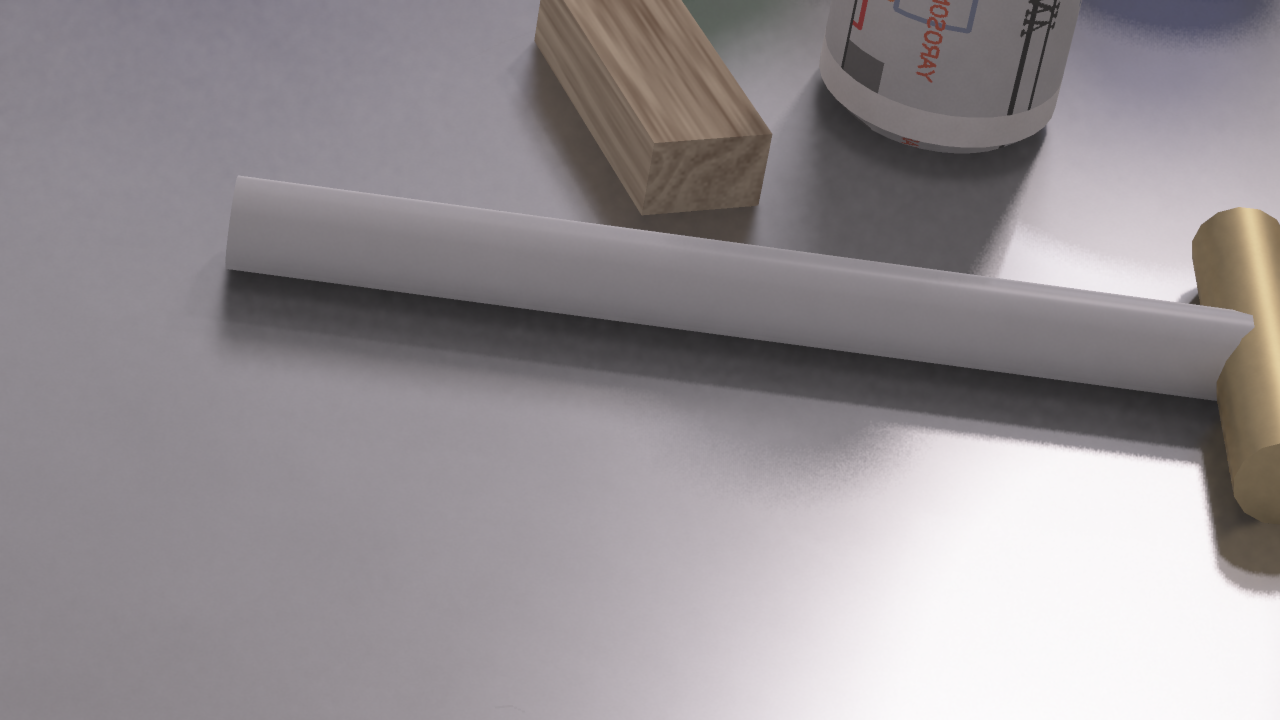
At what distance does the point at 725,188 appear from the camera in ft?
3.415

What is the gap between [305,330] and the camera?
96.8cm

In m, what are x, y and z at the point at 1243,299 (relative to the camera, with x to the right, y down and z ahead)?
(0.163, -0.016, 1.000)

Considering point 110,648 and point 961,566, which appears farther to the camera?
point 961,566

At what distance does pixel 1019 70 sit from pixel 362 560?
28.0 centimetres

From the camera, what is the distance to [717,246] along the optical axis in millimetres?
983

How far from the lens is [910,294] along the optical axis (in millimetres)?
981

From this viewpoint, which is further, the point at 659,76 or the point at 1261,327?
the point at 659,76

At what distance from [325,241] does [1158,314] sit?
0.729ft

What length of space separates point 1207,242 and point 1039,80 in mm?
79

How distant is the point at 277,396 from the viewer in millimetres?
943

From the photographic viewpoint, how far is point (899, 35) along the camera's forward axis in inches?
41.85

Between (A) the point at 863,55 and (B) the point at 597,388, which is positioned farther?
(A) the point at 863,55

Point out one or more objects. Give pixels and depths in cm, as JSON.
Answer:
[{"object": "hammer", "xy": [814, 298], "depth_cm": 97.8}]

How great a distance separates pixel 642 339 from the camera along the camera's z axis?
0.987 metres

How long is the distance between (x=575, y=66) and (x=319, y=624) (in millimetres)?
255

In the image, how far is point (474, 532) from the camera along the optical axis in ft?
2.986

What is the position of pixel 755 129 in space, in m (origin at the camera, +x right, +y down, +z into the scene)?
(0.032, -0.064, 1.035)
